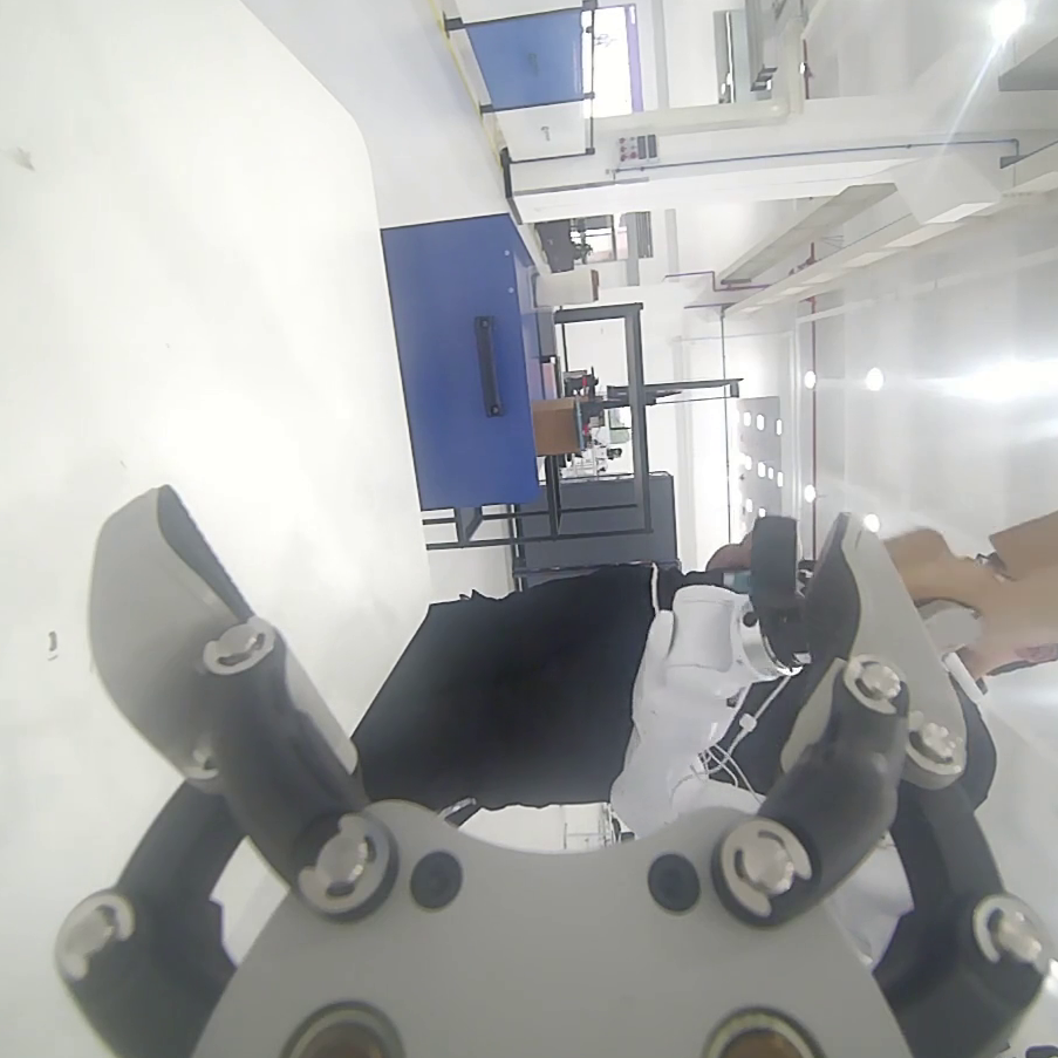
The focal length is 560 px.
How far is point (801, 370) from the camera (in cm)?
694.0
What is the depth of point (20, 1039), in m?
0.179
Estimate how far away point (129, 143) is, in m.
0.287
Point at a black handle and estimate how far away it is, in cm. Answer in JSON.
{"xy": [483, 323], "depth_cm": 76.4}
